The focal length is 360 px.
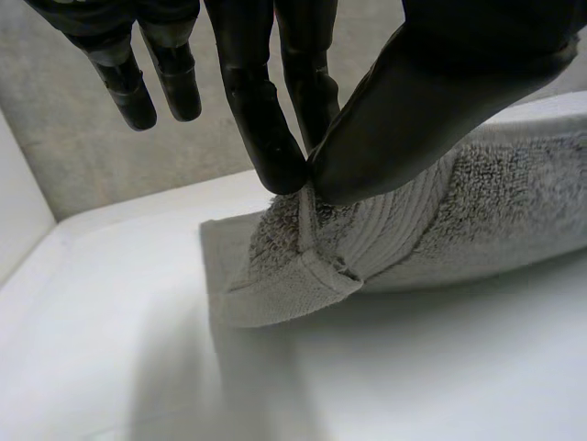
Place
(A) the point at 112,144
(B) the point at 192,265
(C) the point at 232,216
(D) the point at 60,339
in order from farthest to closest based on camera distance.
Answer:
(A) the point at 112,144, (C) the point at 232,216, (B) the point at 192,265, (D) the point at 60,339

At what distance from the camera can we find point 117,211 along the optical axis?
641mm

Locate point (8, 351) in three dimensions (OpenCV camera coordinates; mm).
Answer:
(-254, 114, 318)

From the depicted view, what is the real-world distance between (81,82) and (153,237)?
1.080ft

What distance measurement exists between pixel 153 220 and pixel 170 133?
20.2 centimetres

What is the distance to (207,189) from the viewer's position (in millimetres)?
658

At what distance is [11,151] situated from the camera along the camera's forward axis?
1.879ft

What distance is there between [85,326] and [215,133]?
0.46 metres

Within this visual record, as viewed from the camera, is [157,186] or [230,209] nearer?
[230,209]

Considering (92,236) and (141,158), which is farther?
(141,158)

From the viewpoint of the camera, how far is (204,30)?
62.6 cm

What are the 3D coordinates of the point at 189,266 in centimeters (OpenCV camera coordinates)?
(-11.6, 4.8, 39.8)

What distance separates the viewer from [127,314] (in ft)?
1.08

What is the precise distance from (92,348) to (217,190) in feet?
1.28

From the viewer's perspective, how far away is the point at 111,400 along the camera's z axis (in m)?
0.24

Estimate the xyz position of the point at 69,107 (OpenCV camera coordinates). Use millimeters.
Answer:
(-388, -199, 616)

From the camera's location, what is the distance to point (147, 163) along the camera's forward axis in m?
0.68

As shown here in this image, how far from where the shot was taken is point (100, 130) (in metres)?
0.64

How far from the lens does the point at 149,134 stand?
664mm

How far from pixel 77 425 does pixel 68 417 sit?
0.01 metres

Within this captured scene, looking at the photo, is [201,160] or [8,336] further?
[201,160]

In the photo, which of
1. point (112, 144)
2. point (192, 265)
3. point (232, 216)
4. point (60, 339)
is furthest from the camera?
point (112, 144)

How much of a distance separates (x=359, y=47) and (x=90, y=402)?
0.72 metres
